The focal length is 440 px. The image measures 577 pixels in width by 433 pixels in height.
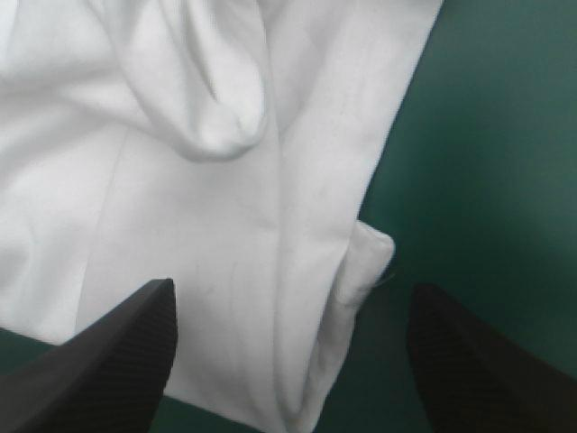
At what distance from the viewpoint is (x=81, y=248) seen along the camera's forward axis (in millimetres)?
165

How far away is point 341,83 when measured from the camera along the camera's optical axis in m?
0.14

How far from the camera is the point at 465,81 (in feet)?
0.41

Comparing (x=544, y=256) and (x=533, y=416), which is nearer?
(x=533, y=416)

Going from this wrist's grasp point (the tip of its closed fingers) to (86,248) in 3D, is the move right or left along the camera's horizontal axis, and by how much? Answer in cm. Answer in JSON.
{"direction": "left", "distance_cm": 7.5}

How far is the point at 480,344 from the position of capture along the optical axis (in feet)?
0.28

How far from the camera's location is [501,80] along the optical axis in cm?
12.3

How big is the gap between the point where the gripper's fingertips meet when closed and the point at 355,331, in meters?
0.04

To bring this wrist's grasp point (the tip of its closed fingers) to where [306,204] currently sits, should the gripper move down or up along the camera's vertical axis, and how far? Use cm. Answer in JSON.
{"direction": "up", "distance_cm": 2.9}

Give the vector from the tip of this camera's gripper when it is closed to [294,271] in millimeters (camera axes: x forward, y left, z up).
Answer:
(20, -1, 8)

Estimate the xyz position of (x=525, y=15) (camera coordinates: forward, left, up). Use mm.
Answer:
(119, -63, 48)

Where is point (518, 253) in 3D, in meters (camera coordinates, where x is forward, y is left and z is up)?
(0.128, -0.066, -0.016)

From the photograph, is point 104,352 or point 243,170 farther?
point 243,170

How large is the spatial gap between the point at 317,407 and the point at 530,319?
74 mm

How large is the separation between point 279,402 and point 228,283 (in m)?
0.04

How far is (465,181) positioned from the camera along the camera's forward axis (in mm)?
130

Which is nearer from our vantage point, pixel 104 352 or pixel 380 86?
pixel 104 352

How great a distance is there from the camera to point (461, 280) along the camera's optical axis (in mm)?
135

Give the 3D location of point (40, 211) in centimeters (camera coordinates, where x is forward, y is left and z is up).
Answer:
(16.5, 9.0, -0.6)

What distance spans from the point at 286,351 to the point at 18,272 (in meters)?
0.11

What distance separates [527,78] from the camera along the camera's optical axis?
12.1cm

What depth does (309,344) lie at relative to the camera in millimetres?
142

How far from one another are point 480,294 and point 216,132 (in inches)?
3.67

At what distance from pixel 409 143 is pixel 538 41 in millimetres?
42

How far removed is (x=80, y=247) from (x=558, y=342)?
0.16 meters
